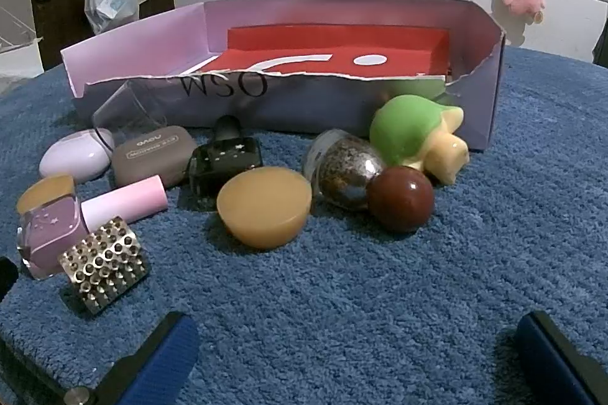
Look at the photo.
Trimming the image upward from its lower edge, which of the dark red ball or the studded gold cylinder near (104, 265) is the last to be trimmed off?
[A] the studded gold cylinder
[B] the dark red ball
B
Turned upside down by a half turn, would the image show the shallow pink box near (483, 100) in its right half?
[A] yes
[B] no
B
Imagine looking back at the camera from the far side of the scene. Would the purple nail polish bottle near (58, 228) be on your left or right compared to the green toy?
[A] right
[B] left
A
Were the green toy swapped with the purple nail polish bottle near (58, 228), would the green toy move toward the left side of the frame?
[A] no
[B] yes
B
Looking at a see-through print of this image from the printed side, is the dark red ball to the left or right of the studded gold cylinder near (104, 265)?
[A] left
[B] right
B
